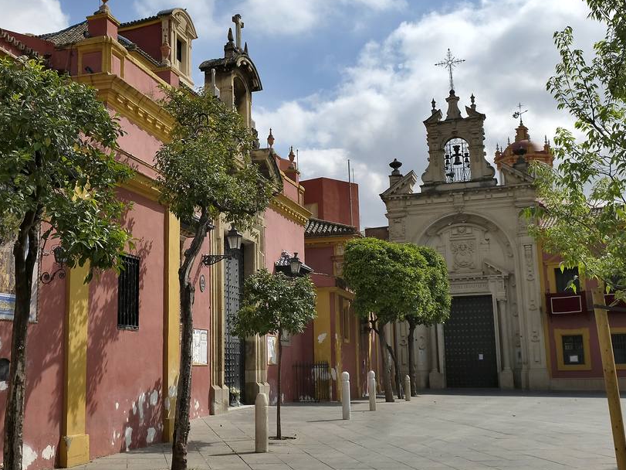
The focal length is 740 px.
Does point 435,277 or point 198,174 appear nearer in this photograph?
point 198,174

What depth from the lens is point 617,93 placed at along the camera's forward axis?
6.04 m

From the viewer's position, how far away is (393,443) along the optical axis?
527 inches

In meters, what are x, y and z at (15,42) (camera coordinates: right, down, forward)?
(-4.98, -3.23, 11.92)

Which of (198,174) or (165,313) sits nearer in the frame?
(198,174)

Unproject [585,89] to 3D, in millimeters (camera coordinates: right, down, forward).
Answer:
(2225, -1201, 6352)

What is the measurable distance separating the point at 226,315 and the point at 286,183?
7402 millimetres

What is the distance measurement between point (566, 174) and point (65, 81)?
19.9ft

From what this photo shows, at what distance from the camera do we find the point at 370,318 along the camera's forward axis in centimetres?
2798

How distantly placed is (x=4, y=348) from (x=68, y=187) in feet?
10.7

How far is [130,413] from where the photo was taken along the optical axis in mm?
12216

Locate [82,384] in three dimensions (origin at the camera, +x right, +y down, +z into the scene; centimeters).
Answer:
(-339, 221, 1073)

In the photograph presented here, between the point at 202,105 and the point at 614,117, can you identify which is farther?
the point at 202,105

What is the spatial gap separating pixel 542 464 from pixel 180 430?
523 centimetres

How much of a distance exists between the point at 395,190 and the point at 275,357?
52.5 feet

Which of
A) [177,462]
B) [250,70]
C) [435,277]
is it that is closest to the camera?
[177,462]

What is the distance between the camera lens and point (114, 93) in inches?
480

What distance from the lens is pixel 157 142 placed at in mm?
14045

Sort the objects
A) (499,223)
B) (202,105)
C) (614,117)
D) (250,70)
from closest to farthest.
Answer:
(614,117) < (202,105) < (250,70) < (499,223)

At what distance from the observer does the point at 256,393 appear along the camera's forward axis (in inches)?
786

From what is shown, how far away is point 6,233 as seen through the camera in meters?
6.97

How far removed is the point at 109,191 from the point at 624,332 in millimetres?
28924

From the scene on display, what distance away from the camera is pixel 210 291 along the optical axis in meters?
17.1
